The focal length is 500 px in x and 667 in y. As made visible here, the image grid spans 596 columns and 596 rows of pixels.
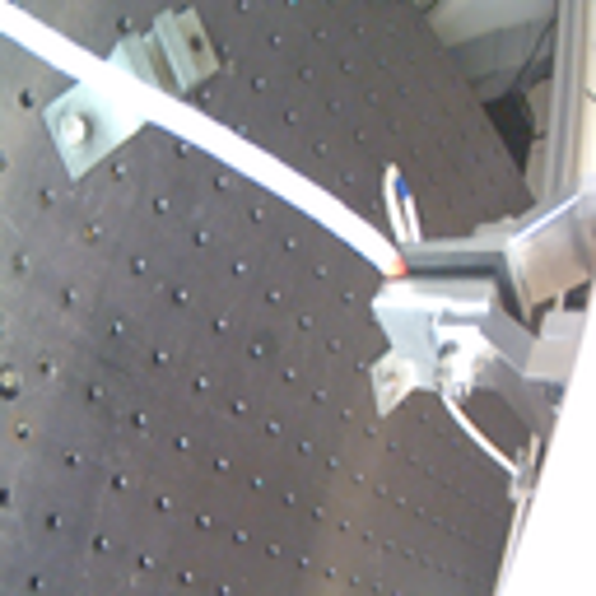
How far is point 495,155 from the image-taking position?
0.414 metres

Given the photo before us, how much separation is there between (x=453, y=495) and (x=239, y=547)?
203 millimetres

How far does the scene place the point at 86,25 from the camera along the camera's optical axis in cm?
20.8

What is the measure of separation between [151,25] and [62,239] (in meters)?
0.091

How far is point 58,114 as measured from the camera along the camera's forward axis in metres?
0.200

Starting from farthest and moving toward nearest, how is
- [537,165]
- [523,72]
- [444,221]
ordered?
[537,165], [523,72], [444,221]

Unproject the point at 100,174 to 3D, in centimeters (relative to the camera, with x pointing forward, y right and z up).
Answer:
(21.5, -9.0, 4.4)

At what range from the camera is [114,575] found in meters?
0.222

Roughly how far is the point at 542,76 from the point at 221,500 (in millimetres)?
808

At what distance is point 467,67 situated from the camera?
2.849ft

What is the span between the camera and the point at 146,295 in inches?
9.10

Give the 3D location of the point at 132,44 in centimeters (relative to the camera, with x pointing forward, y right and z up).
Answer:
(19.4, -6.9, 8.3)

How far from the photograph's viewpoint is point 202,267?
0.816 feet

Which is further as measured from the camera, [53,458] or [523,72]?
[523,72]

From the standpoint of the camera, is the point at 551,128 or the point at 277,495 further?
the point at 551,128

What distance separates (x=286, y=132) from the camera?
27.8 cm

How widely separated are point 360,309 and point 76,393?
17.8 cm
